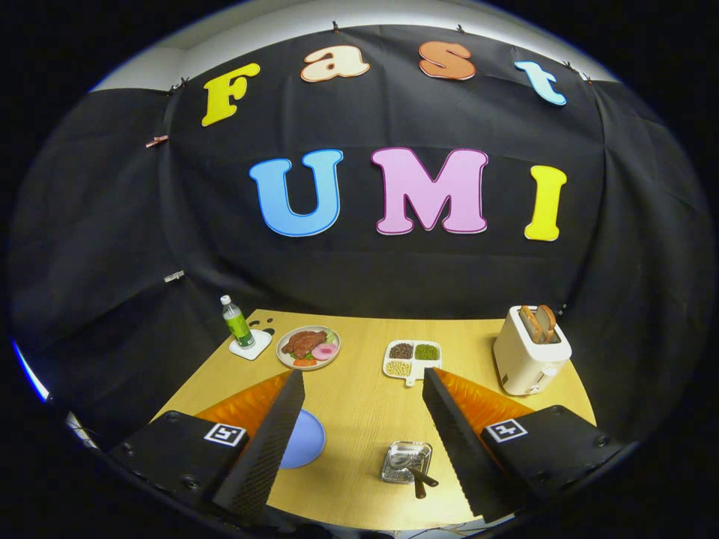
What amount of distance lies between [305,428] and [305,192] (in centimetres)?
75.0

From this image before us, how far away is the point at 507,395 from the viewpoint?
17.17 inches

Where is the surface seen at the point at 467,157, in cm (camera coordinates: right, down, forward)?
(30.9, -37.6, 59.2)

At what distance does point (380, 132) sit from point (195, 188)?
2.435ft

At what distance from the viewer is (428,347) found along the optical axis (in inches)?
26.24

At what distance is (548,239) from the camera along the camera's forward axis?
0.654m

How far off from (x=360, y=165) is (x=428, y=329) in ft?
2.082

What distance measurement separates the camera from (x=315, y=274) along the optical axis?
2.903 feet

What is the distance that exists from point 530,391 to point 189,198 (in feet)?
4.414

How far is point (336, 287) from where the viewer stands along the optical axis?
0.898m

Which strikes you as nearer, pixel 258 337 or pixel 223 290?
pixel 258 337

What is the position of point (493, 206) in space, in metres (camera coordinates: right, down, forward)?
(0.406, -0.227, 0.650)

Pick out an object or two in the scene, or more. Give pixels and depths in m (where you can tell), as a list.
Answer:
- toaster (528,352): 0.375 m
- blue plate (306,440): 0.393 m
- matt wood-grain desk (366,404): 0.502 m
- shiny metal wire cutlery holder (405,462)

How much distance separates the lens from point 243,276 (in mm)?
965

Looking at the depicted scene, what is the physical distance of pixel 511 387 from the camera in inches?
16.34

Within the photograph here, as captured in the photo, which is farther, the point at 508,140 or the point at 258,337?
the point at 258,337

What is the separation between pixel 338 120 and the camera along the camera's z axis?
1.974 ft

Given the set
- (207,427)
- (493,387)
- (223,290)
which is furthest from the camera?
(223,290)
